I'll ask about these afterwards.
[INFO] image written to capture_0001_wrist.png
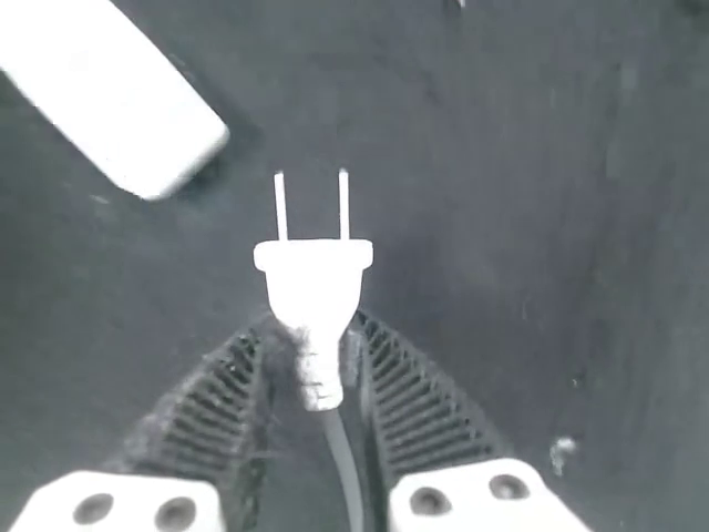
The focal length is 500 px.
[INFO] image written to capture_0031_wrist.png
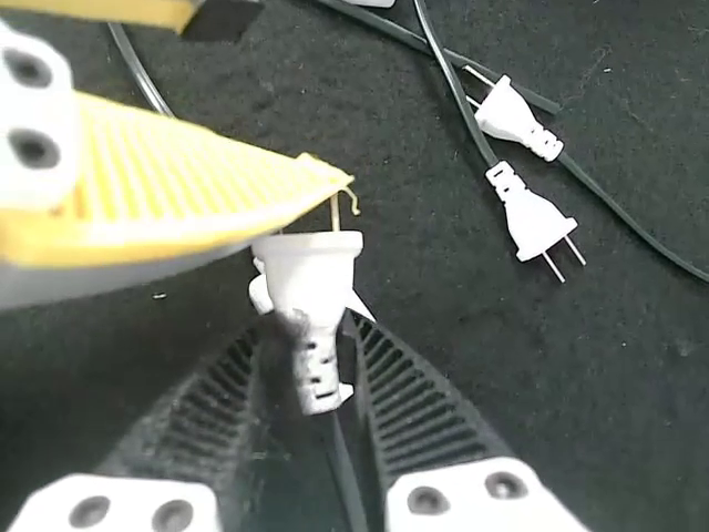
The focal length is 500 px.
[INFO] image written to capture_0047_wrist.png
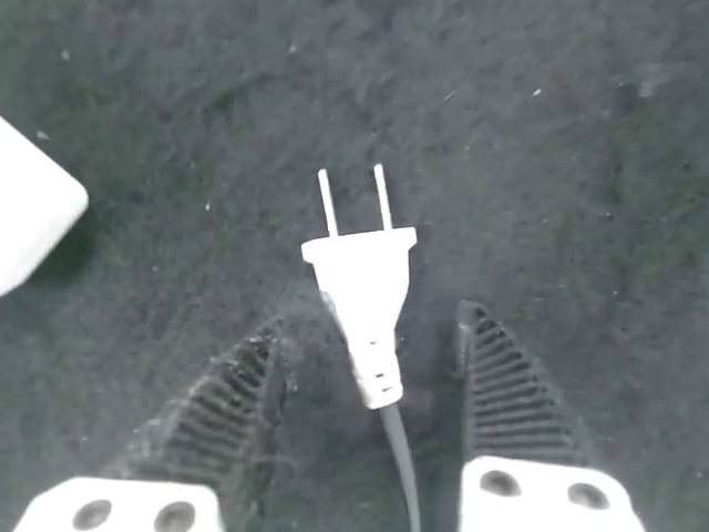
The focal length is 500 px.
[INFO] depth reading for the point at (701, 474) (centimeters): 14
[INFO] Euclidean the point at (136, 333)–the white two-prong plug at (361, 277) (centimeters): 5
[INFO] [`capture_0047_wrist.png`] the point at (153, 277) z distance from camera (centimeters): 11
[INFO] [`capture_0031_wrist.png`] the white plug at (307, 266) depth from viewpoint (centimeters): 11
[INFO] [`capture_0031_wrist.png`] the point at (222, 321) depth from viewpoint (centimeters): 17
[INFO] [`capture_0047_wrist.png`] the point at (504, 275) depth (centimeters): 12
